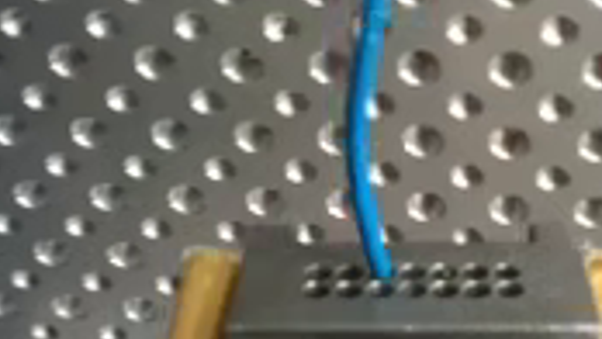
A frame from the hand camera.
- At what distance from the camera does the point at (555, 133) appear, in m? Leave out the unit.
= 0.229
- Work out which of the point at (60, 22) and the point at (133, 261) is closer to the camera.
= point at (60, 22)
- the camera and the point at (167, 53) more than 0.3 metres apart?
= no
